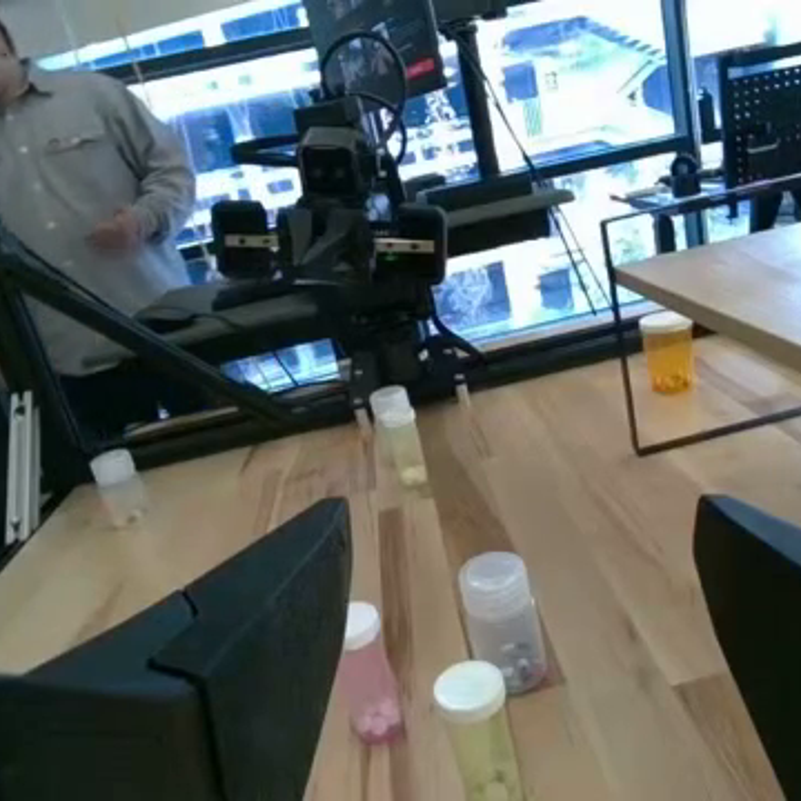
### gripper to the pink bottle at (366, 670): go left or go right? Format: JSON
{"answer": "left"}

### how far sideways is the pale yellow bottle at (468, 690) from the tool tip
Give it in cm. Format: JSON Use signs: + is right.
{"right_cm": -1.0}

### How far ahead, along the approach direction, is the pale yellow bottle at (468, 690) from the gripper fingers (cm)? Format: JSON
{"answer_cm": 11.3}

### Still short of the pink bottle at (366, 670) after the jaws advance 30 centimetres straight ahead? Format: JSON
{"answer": false}

